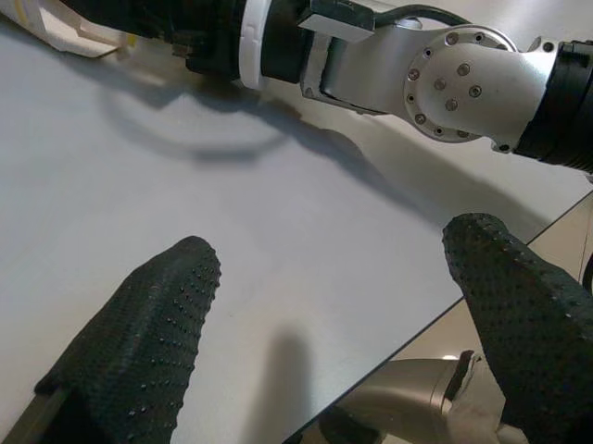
<question>In this picture, how far from the camera is pixel (225,202)?</question>
<answer>Roughly 18.5 centimeters.</answer>
<question>Estimate the distance from the camera to pixel (192,141).</question>
<answer>It's about 20.2 centimeters away.</answer>
<question>Find the depth of pixel (520,332).</question>
<answer>Somewhere near 7.0 centimeters.</answer>
